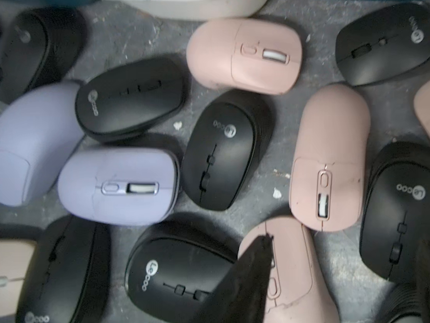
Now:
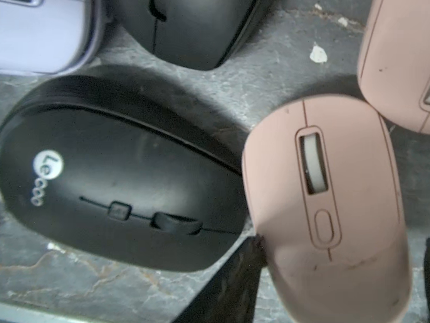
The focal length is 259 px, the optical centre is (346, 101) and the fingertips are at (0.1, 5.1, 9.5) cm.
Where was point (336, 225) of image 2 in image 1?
[278, 285]
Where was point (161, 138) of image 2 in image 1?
[200, 249]
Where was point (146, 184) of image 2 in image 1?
[192, 274]
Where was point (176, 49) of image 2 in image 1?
[209, 203]
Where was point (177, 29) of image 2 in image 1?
[210, 194]
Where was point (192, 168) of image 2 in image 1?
[214, 263]
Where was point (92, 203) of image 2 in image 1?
[168, 286]
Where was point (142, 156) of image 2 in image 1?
[192, 259]
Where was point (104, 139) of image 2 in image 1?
[176, 252]
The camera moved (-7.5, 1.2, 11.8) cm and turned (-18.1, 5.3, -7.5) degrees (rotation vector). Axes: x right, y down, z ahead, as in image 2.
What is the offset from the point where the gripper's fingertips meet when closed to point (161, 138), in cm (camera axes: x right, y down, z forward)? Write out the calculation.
Match in image 1: (200, 249)
Lens distortion: small
With the camera's turn undone = (200, 249) rotated by (18.1, -5.3, 7.5) degrees = (172, 140)
Shift in x = 172 − 161 = 11 px
Pixels from centre = 172 − 346 = -174 px
Depth = (focal length × move right − pixels from centre × move ahead) / shift = (259 × (-7.5) − (-174) × 11.8) / 11 = (-1942.5 − (-2053.2)) / 11 = 110.7 / 11 = 10.1 cm
Right of the camera = (x − centre x) × depth / focal length = (161 − 346) × 10.1 / 259 = -7.2 cm
Down from the camera = (y − centre y) × depth / focal length = (138 − 101) × 10.1 / 259 = 1.4 cm
Offset = (right, down, depth) − fingertips = (-7.2, 1.4, 10.1) − (0.1, 5.1, 9.5) = (-7.3, -3.7, 0.6) cm
If I closed now, would that point be between the fingertips? no
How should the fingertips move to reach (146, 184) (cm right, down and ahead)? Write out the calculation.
Match in image 1: (192, 274)
Lens distortion: small, but non-square pixels can throw off triangulation
Estimated depth ≈ 9.7 cm
Right of the camera ≈ -7.5 cm
Down from the camera ≈ 2.9 cm
Offset = (right, down, depth) − fingertips = (-7.5, 2.9, 9.7) − (0.1, 5.1, 9.5) = (-7.6, -2.2, 0.2) cm
If I closed now, would that point be between the fingertips? no
